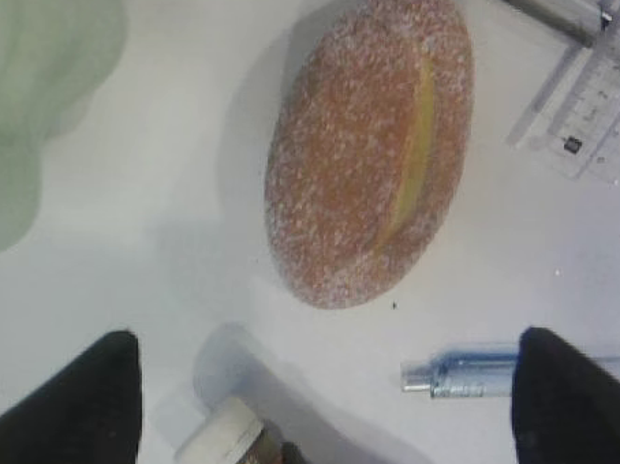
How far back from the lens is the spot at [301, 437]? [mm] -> Approx. 279 mm
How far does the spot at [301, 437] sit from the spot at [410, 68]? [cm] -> Approx. 15.8 cm
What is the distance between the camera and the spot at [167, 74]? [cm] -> Approx. 26.6 cm
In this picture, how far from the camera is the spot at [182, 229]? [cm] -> Approx. 27.4 cm
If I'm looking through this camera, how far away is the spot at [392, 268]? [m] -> Approx. 0.217 m
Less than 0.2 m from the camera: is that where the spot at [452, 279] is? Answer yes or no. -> No
